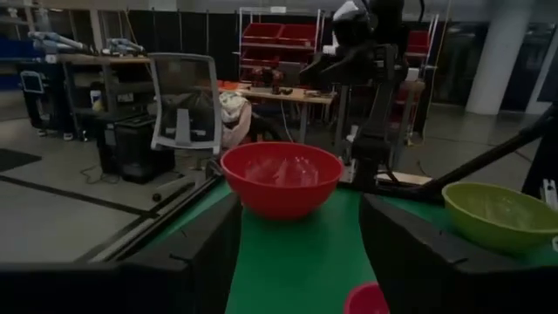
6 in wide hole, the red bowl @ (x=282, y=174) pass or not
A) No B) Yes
A) No

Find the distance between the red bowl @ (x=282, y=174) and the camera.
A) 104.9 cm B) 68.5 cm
B) 68.5 cm

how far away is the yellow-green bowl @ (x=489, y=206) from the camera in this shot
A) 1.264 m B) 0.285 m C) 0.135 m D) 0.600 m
D) 0.600 m

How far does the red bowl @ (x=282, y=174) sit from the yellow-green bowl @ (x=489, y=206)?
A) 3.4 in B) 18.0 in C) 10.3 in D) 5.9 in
B) 18.0 in

